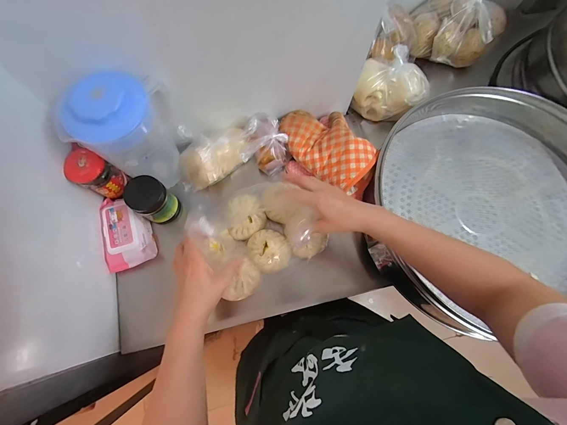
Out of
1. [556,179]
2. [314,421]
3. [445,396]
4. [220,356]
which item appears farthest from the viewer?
[220,356]

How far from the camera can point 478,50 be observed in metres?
0.68

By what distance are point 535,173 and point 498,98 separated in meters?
0.20

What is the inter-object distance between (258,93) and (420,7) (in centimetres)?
52.2

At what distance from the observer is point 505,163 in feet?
2.08

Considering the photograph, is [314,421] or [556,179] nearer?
[314,421]

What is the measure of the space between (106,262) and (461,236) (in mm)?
734

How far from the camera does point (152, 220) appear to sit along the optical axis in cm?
56.5

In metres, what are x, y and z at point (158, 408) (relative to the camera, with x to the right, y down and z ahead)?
(-0.140, 0.221, 0.303)

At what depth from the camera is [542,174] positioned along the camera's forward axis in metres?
0.63

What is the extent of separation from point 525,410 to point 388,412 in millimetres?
85

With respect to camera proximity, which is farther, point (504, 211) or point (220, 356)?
point (220, 356)

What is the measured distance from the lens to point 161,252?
571 millimetres

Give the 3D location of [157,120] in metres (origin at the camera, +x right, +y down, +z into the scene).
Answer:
(-0.245, -0.180, 0.525)

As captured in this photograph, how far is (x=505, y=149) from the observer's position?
0.65 meters

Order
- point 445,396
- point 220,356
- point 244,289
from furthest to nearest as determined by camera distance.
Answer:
point 220,356, point 244,289, point 445,396

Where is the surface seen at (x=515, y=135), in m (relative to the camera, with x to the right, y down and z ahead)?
(0.568, -0.189, 0.658)

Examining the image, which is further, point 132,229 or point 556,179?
point 556,179

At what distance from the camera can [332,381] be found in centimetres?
25.4

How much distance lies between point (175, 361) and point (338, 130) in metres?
0.49

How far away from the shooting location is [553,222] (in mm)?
590

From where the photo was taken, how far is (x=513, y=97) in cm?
59.9

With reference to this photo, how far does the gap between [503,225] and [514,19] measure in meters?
0.73
